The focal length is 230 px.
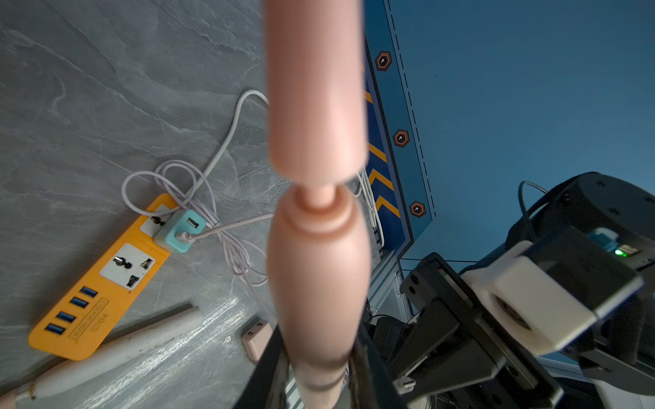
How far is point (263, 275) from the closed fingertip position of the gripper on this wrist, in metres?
0.310

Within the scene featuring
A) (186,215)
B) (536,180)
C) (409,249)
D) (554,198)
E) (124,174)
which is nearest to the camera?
(554,198)

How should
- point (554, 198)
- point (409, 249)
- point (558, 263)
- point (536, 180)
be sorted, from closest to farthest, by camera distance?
point (558, 263)
point (554, 198)
point (536, 180)
point (409, 249)

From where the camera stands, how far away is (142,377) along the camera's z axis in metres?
0.257

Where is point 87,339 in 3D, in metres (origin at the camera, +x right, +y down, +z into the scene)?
(-0.215, 0.121, 0.212)

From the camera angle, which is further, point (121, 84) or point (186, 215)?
point (121, 84)

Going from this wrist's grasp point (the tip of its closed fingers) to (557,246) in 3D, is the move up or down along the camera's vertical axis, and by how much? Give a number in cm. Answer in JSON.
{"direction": "up", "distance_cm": 3.1}

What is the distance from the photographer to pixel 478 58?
49.2cm

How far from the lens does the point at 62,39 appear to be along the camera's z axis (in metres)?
0.241

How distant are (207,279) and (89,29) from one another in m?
0.309

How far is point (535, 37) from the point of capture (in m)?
0.435

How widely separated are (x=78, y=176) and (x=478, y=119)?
2.259 ft

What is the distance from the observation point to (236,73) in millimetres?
391

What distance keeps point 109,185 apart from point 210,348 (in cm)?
22.9

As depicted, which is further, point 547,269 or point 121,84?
point 121,84

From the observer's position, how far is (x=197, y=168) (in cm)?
32.6

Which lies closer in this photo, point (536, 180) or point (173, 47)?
point (173, 47)

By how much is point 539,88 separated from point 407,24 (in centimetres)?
30.9

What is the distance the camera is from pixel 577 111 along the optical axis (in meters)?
0.430

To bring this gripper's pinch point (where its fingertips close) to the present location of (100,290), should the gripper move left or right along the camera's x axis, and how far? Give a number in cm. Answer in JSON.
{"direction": "left", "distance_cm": 21.3}

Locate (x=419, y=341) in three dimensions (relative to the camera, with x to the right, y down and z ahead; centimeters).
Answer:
(7.0, 9.2, 16.0)

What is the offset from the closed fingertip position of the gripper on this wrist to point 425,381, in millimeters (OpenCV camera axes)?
(69, 62, 56)

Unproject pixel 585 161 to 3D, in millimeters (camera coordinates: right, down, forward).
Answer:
(511, -71, 441)

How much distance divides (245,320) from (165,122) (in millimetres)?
289

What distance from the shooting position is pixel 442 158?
58.6 cm

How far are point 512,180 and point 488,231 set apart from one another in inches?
5.13

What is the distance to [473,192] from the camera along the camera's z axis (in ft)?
1.862
